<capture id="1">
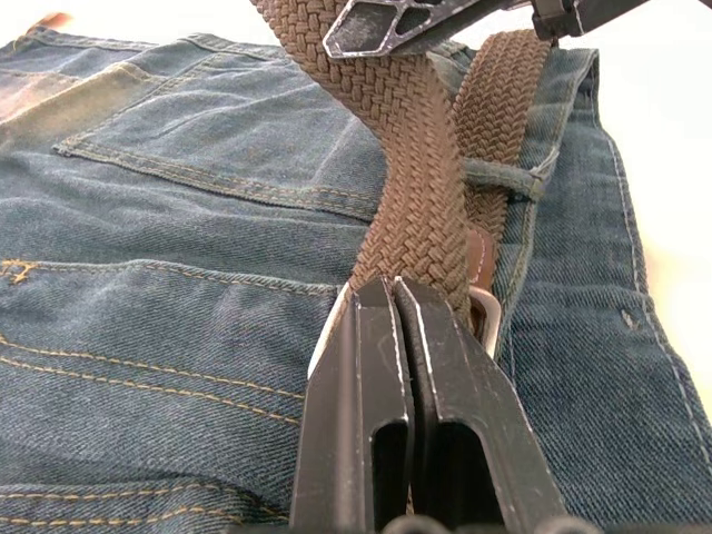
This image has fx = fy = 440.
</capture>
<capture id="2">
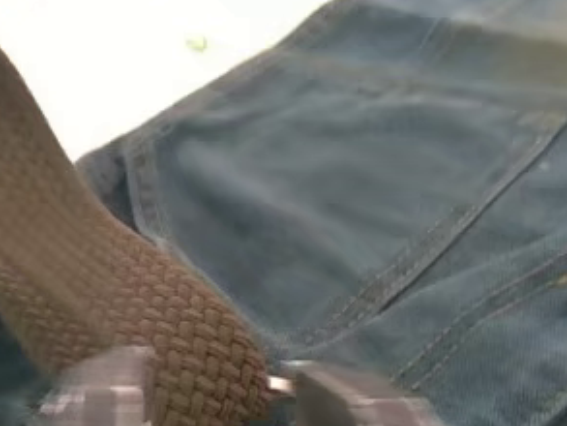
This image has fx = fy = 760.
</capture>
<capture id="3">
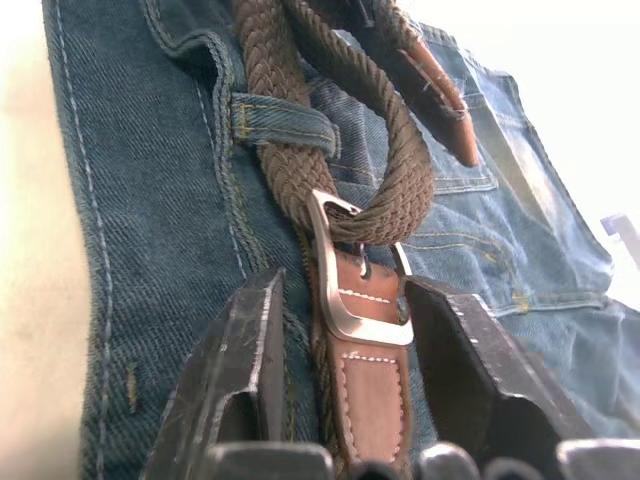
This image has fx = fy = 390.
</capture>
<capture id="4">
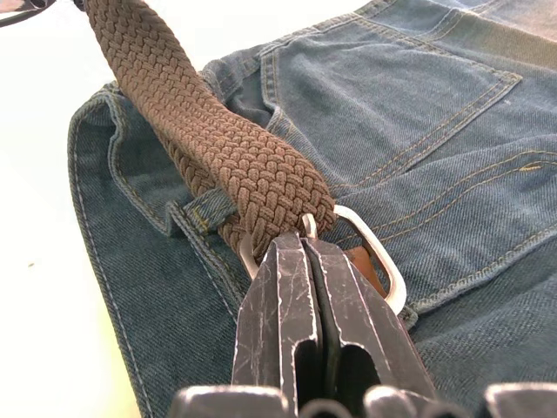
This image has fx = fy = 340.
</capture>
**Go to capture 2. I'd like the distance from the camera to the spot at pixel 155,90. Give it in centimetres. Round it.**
Maybe 40 cm.

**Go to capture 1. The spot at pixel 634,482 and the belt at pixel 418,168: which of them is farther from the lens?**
It's the belt at pixel 418,168.

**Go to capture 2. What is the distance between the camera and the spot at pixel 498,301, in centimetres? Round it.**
That's 24 cm.

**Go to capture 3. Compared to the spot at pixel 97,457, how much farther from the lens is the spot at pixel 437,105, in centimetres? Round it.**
The spot at pixel 437,105 is 4 cm farther back.

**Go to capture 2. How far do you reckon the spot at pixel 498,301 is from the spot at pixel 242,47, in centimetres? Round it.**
Best guess: 24 cm.

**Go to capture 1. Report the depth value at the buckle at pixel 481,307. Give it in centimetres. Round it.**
Roughly 11 cm.

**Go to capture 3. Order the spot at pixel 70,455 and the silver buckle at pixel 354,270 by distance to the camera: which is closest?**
I'd say the spot at pixel 70,455.

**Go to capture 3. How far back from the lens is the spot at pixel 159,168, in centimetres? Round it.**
Roughly 10 cm.

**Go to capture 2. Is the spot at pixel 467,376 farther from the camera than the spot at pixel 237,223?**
No

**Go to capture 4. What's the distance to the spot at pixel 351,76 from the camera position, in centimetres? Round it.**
It's roughly 24 cm from the lens.

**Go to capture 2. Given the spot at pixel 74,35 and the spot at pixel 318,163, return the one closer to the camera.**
The spot at pixel 318,163 sits closer.

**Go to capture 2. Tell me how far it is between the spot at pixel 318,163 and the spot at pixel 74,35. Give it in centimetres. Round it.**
23 cm

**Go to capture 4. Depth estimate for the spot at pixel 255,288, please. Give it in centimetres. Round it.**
It's 7 cm away.

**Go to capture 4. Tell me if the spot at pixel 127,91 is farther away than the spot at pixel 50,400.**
Yes

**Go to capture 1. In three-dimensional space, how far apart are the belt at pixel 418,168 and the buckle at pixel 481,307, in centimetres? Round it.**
Roughly 4 cm.

